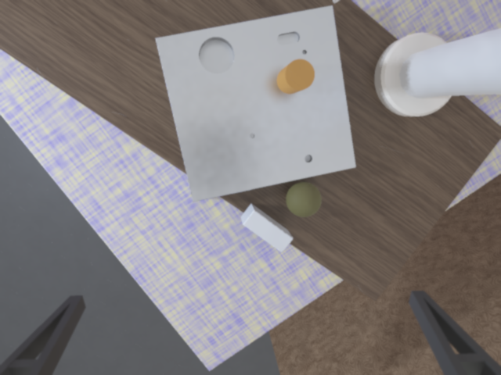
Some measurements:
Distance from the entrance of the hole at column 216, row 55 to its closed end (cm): 1.4 cm
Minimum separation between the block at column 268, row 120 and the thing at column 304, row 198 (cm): 0.5 cm
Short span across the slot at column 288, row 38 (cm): 1.1 cm
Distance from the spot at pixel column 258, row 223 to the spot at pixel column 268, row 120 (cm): 11.1 cm
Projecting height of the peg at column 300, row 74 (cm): 4.7 cm
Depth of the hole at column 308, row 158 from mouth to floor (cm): 0.8 cm
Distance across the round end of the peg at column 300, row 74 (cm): 2.8 cm
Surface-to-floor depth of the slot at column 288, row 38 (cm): 0.6 cm
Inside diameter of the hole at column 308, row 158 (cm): 0.9 cm
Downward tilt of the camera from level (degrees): 79°
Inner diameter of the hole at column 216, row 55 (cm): 3.6 cm
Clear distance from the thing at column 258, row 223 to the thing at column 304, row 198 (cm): 2.1 cm
